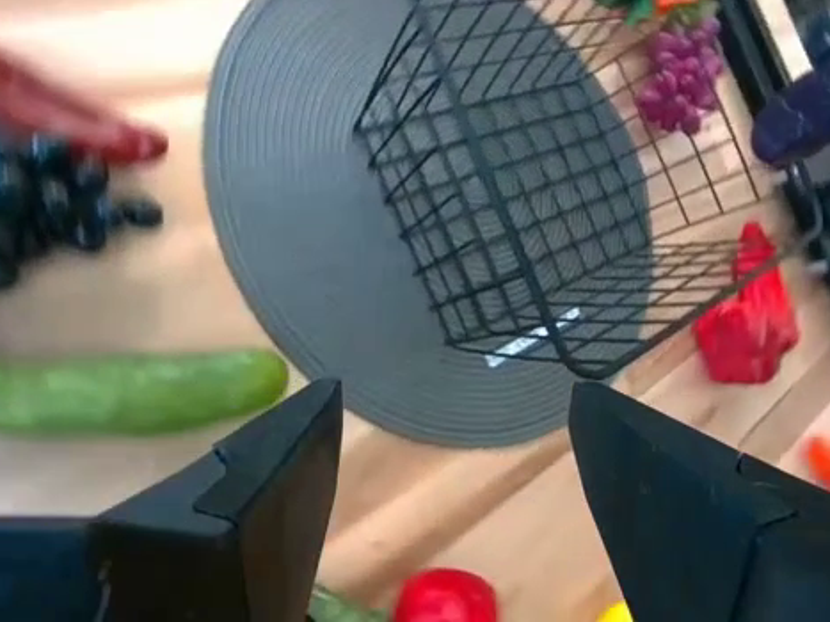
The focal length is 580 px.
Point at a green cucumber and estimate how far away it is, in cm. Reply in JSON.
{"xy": [75, 390], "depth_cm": 24.3}
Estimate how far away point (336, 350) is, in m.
0.339
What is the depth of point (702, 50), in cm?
52.1
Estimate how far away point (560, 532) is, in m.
0.391
